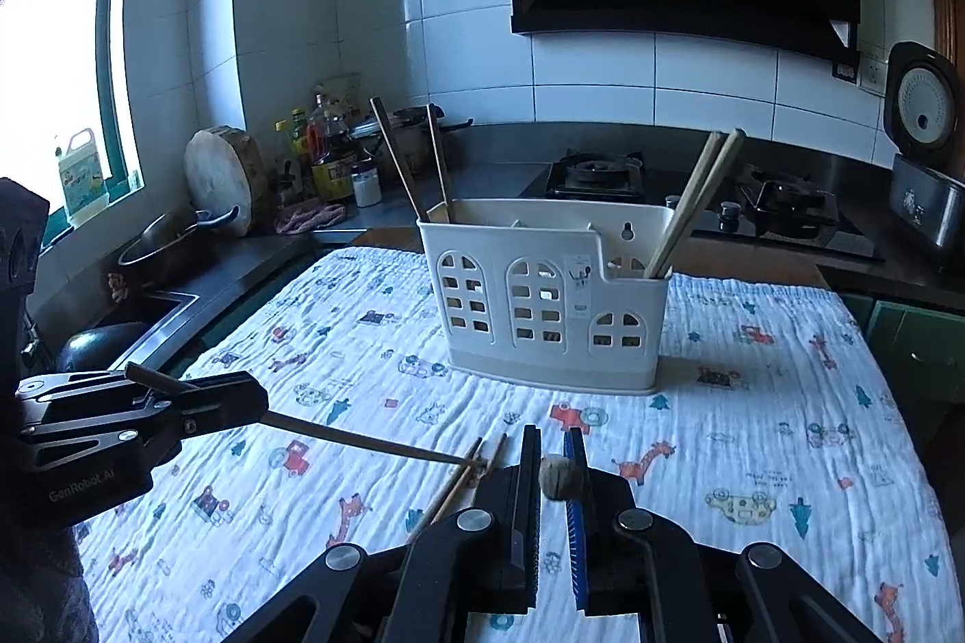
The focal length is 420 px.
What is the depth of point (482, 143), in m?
1.12
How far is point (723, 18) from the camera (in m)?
0.74
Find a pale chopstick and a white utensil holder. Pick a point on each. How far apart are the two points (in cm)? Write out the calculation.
Pale chopstick: pixel (416, 206), depth: about 30.6 cm
White utensil holder: pixel (545, 299), depth: about 31.2 cm
Offset in the image plane: about 12.4 cm
Depth offset = 31.2 - 30.6 = 0.6 cm
Total distance = sqrt(offset in the image plane^2 + depth offset^2) = sqrt(12.4^2 + 0.6^2) = 12.4 cm
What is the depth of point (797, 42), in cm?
70.6
